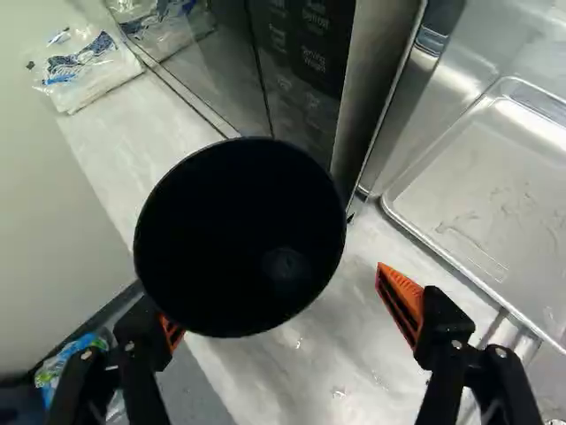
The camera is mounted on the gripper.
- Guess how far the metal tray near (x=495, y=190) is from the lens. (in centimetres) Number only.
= 26.2
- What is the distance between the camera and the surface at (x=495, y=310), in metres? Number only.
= 0.210
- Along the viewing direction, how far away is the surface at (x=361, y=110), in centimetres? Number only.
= 9.9
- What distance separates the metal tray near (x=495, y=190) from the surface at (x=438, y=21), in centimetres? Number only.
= 28.9
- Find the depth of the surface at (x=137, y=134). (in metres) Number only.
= 0.344
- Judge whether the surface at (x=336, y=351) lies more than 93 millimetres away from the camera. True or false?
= true
